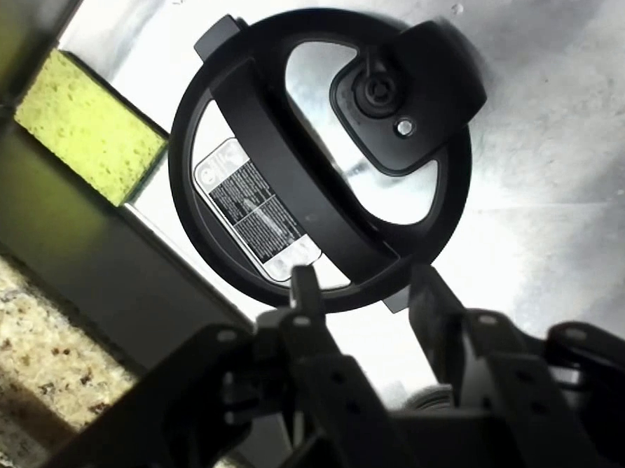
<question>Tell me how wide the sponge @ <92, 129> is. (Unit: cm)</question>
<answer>7.1cm</answer>
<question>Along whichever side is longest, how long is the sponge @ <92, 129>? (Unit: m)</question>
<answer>0.118m</answer>
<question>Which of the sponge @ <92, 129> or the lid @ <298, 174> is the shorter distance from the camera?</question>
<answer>The lid</answer>
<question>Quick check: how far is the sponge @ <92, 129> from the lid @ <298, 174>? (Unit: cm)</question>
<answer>20.3cm</answer>
